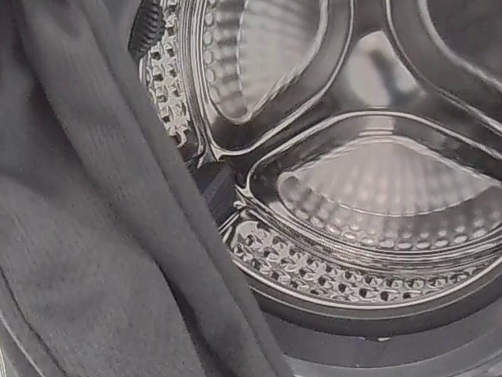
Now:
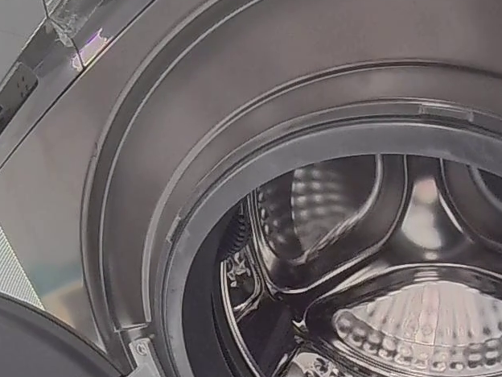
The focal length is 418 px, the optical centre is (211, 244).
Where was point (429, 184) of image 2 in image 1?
[375, 27]
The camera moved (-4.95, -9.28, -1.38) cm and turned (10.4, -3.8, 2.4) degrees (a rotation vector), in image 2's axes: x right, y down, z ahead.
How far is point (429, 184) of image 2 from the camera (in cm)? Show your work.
Same point in image 1: (375, 27)
Lens distortion: too large to triangulate
Depth ≈ 41.9 cm
